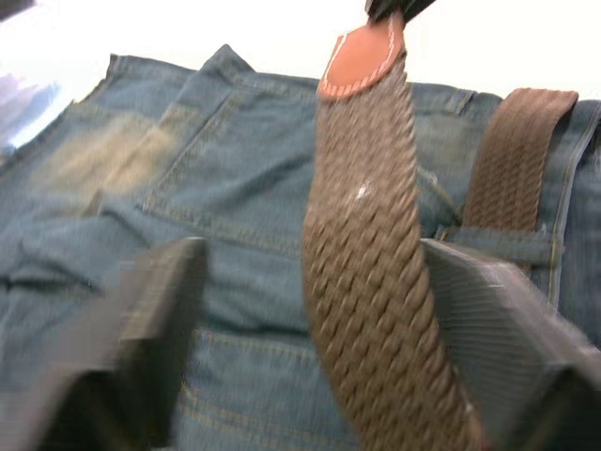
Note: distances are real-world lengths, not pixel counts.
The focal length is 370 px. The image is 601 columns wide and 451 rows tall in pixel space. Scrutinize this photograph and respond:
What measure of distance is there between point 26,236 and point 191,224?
5.19 inches

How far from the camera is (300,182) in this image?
0.24 m

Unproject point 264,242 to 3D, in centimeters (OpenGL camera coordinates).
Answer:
(-2.0, -1.0, -21.5)

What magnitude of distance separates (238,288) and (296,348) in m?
0.04

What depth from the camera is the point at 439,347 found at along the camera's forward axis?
0.08 metres

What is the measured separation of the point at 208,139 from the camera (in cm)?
28.9

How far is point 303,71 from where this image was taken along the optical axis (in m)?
0.32

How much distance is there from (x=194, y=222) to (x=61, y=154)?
0.640ft

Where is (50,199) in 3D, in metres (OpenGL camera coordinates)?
(-0.201, 0.021, -0.299)

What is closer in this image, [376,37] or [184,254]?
[184,254]

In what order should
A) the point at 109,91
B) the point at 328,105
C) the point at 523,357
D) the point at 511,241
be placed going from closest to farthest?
the point at 523,357
the point at 328,105
the point at 511,241
the point at 109,91

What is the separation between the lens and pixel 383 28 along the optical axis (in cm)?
11.8

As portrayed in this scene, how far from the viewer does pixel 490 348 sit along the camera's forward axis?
0.07 meters

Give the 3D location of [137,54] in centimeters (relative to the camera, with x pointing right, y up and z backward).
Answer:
(-18.3, 19.5, -42.0)

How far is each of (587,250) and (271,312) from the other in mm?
147

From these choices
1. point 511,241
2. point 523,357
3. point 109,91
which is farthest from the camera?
point 109,91

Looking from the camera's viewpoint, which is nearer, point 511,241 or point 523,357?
point 523,357

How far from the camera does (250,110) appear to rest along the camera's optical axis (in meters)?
0.30

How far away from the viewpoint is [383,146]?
3.69 inches

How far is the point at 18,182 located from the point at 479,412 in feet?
1.29

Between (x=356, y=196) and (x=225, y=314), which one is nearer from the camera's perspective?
(x=356, y=196)

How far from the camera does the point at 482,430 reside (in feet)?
0.23

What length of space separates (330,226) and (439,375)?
0.04 metres
